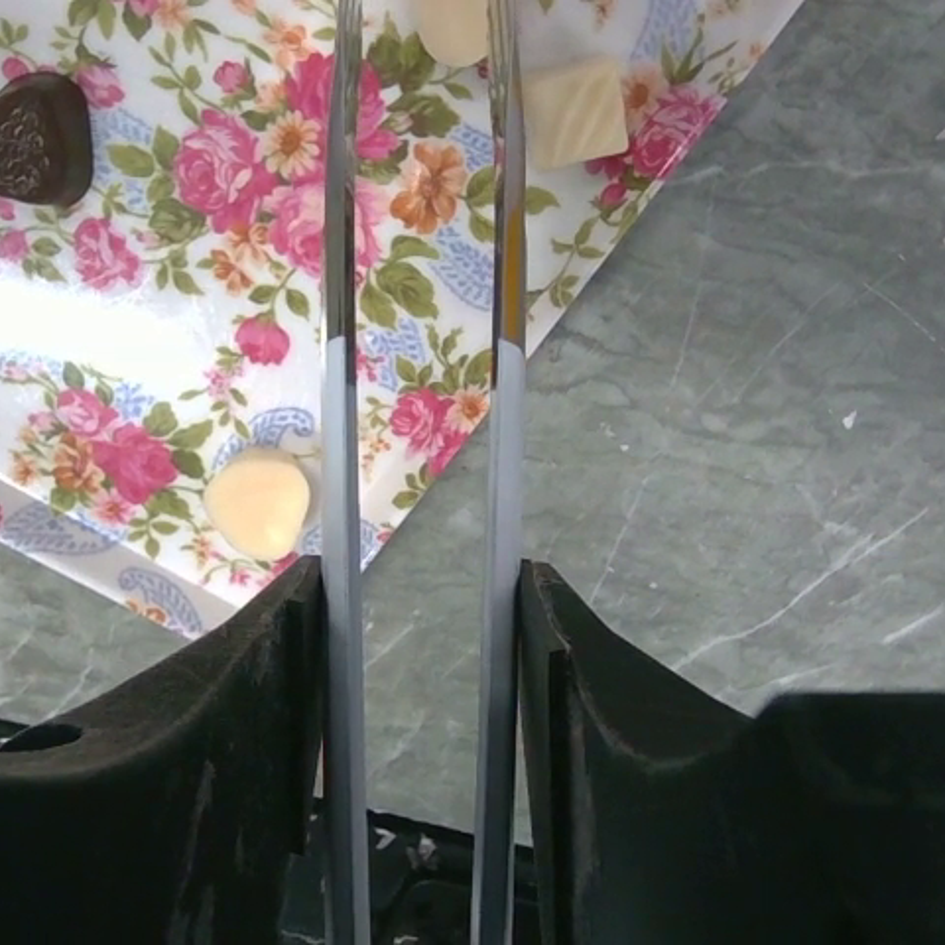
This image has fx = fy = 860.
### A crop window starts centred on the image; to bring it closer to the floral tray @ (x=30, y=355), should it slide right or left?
Left

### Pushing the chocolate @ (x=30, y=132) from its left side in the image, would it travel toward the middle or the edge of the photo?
The middle

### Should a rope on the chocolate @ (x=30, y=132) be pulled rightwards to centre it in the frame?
Yes

